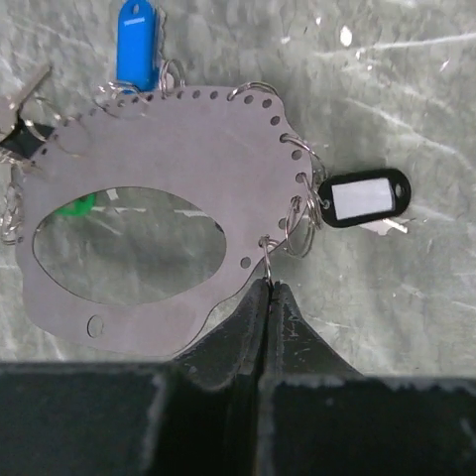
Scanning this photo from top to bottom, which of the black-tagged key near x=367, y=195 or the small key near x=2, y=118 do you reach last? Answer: The black-tagged key.
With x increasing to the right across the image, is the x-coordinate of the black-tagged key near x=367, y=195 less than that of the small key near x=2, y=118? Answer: No.
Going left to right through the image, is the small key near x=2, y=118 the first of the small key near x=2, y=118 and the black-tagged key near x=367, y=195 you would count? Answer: Yes.
